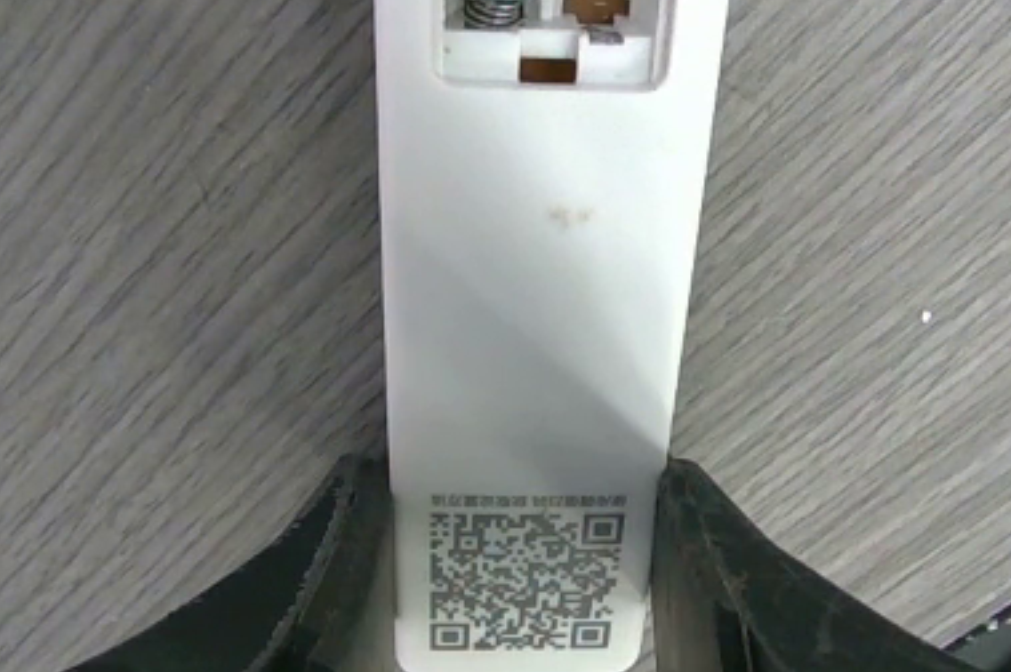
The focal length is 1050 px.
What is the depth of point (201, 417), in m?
0.147
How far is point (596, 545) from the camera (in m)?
0.138
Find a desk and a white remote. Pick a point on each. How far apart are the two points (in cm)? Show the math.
Desk: pixel (20, 188), depth: about 12.9 cm
White remote: pixel (537, 241), depth: about 11.5 cm
Offset across the image: about 6.5 cm
Depth offset = 12.9 - 11.5 = 1.4 cm
Straight-line distance = sqrt(offset across the image^2 + depth offset^2) = sqrt(6.5^2 + 1.4^2) = 6.6 cm
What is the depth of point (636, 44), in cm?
10.7
